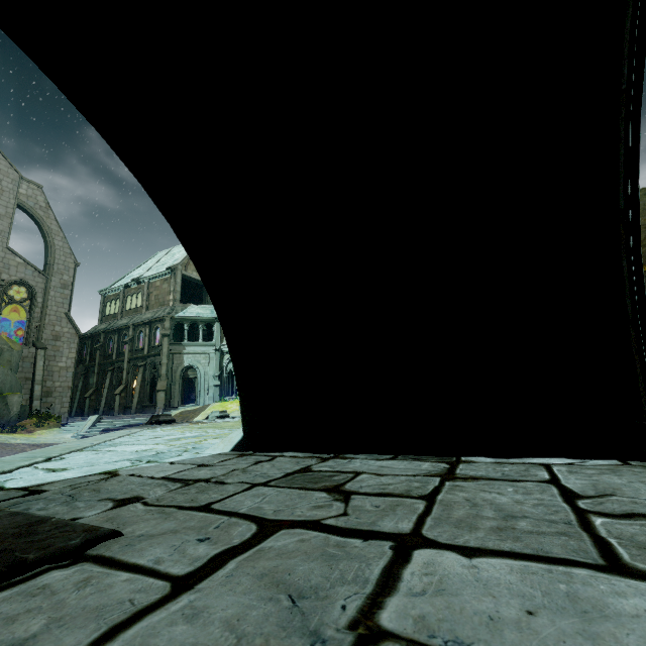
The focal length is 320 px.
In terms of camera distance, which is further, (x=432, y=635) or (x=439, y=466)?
(x=439, y=466)

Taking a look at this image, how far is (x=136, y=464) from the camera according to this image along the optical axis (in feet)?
10.8

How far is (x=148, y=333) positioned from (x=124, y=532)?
34605 millimetres

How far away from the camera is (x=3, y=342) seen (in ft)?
73.0

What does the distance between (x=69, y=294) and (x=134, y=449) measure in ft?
104

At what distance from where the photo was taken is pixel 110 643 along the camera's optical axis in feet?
2.49

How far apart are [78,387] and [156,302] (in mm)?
12734

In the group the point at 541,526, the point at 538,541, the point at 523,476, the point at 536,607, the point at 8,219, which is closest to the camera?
the point at 536,607

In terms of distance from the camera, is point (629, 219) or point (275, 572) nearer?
point (275, 572)

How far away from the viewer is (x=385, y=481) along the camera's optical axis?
2.12 m

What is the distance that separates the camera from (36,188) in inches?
1097

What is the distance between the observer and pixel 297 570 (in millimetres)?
1022

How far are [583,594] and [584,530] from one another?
532 mm

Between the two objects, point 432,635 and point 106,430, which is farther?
point 106,430

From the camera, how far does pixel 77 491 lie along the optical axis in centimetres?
228

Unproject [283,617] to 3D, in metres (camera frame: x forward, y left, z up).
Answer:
(0.82, 0.10, -0.75)

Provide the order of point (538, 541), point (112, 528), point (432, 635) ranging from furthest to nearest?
point (112, 528)
point (538, 541)
point (432, 635)

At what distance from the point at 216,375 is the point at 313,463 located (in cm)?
2995

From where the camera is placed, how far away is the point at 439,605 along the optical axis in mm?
817

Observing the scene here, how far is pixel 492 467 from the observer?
236cm

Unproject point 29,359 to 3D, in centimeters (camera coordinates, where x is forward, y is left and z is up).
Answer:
(2523, 2291, -288)

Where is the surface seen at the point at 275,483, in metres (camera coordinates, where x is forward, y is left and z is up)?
(2.19, 0.32, -1.09)

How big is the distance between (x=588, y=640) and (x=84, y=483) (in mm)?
3084
